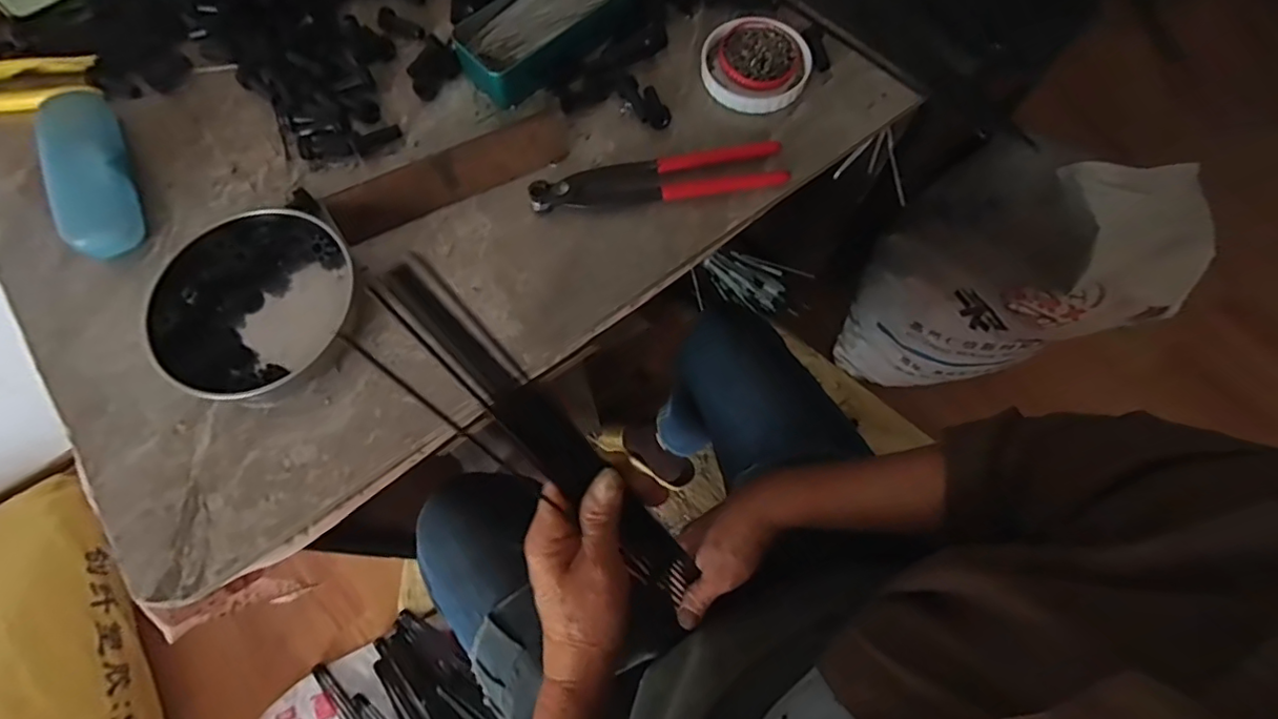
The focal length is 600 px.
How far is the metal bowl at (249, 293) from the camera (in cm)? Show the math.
Edge pixels: (145, 306), (351, 306)
True size ≈ 14.4 cm
Size in the image = 351 − 145 = 206 px
Depth = focal length × true size ÷ size in the image = 600 × 14.4 ÷ 206 = 41.9 cm
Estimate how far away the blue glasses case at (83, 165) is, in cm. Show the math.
Edge pixels: (65, 92), (110, 259)
True size ≈ 13.2 cm
Size in the image = √((110 − 65)² + (259 − 92)²) = 173 px
Depth = focal length × true size ÷ size in the image = 600 × 13.2 ÷ 173 = 45.8 cm
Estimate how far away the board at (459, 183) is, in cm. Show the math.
Edge pixels: (334, 222), (568, 126)
True size ≈ 19.3 cm
Size in the image = √((568 − 334)² + (222 − 126)²) = 253 px
Depth = focal length × true size ÷ size in the image = 600 × 19.3 ÷ 253 = 45.8 cm
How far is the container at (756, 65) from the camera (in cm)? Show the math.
Edge pixels: (700, 65), (813, 65)
True size ≈ 9.4 cm
Size in the image = 813 − 700 = 113 px
Depth = focal length × true size ÷ size in the image = 600 × 9.4 ÷ 113 = 49.9 cm
